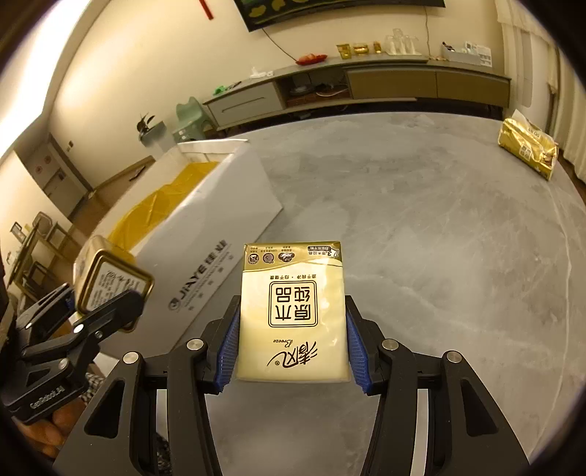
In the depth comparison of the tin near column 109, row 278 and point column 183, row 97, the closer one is the tin near column 109, row 278.
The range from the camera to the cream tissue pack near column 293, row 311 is 102 mm.
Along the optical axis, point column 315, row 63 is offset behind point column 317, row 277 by 1094 mm.
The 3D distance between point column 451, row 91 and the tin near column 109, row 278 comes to 1670 mm.
